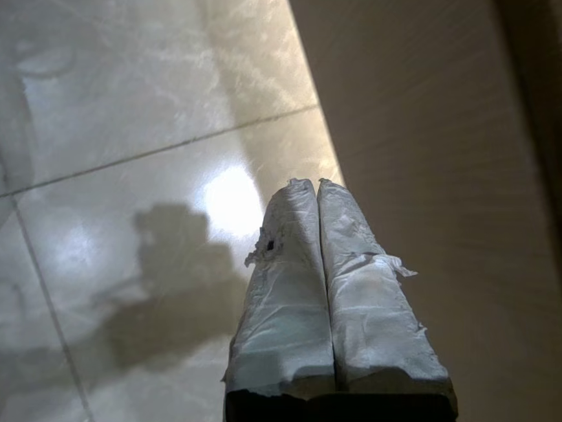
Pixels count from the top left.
Relative to the camera, point (x=275, y=106) sits at a depth of 0.628 m.
Point (x=275, y=106) lies at a distance from point (x=538, y=202) of about 0.475 m.
The z-distance from the camera to point (x=538, y=202) is 0.197 m.
Point (x=113, y=272) and point (x=165, y=59) sit about 0.313 m from each other.
Looking through the camera, point (x=165, y=59) is about 0.601 m away.
